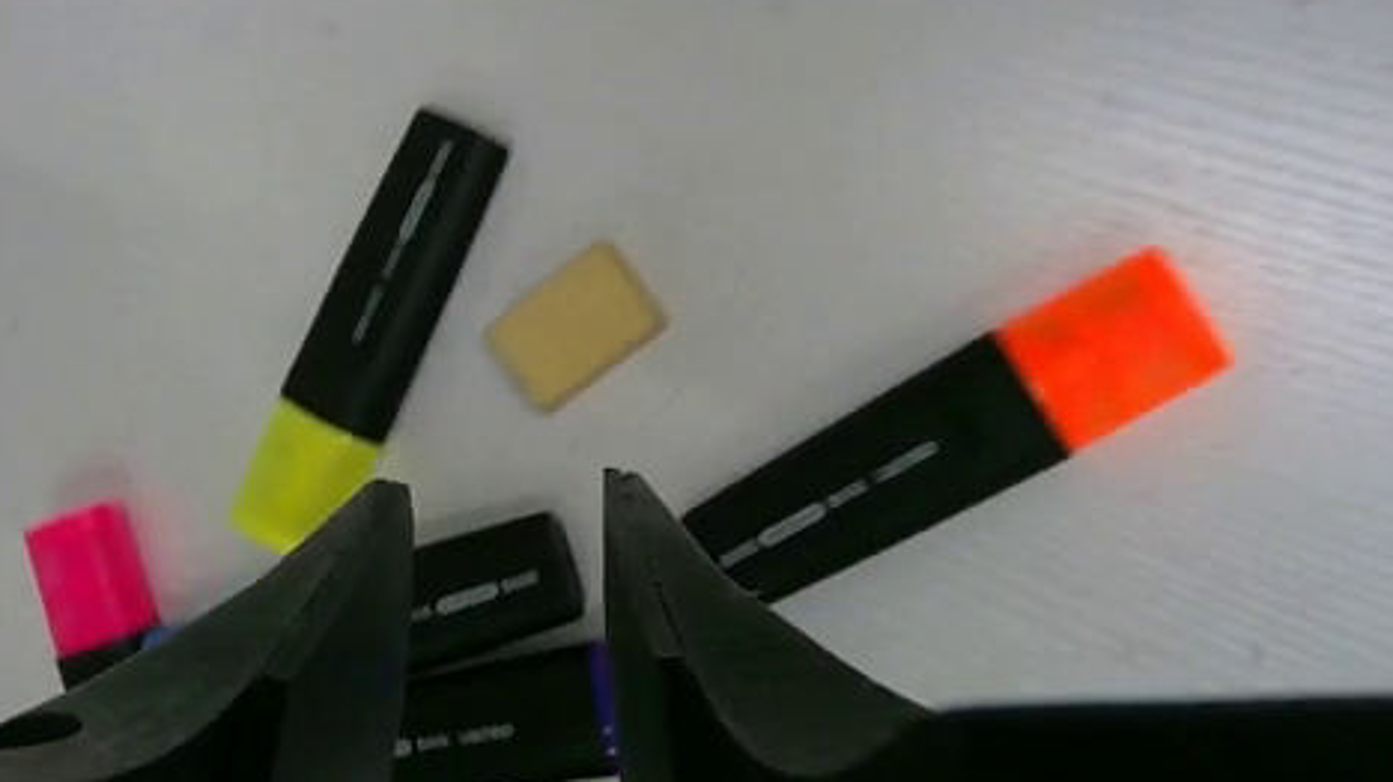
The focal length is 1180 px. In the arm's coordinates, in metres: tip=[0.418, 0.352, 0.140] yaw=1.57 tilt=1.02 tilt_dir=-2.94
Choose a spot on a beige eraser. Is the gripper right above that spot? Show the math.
Beige eraser: pixel (592, 311)
Spot straight below the gripper: (684, 492)
Error right in the image ~ -0.015 m
Error up in the image ~ 0.038 m
Image right, in the arm's axes = (cos(yaw), sin(yaw)) = (cos(1.57), sin(1.57)) = (0.001, 1.000)
Image up, in the arm's axes = (-sin(yaw), cos(yaw)) = (-1.000, 0.001)
Move = error right * image right + error up * image up = -0.015 * (0.001, 1.000) + 0.038 * (-1.000, 0.001) = (-0.038, -0.015) m
Target = tip + move = (0.418, 0.352) + (-0.038, -0.015) = (0.380, 0.337) m
Distance to move = sqrt((-0.038)**2 + (-0.015)**2) = 0.041 m
Lined up (within 0.02 m)? 0.041 >= 0.02, so no
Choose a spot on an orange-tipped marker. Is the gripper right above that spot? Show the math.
Orange-tipped marker: pixel (1117, 347)
Spot straight below the gripper: (684, 492)
Error right in the image ~ 0.084 m
Error up in the image ~ 0.025 m
Image right, in the arm's axes = (cos(yaw), sin(yaw)) = (cos(1.57), sin(1.57)) = (0.001, 1.000)
Image up, in the arm's axes = (-sin(yaw), cos(yaw)) = (-1.000, 0.001)
Move = error right * image right + error up * image up = 0.084 * (0.001, 1.000) + 0.025 * (-1.000, 0.001) = (-0.025, 0.084) m
Target = tip + move = (0.418, 0.352) + (-0.025, 0.084) = (0.393, 0.436) m
Distance to move = sqrt((-0.025)**2 + 0.084**2) = 0.088 m
Lined up (within 0.02 m)? 0.088 >= 0.02, so no
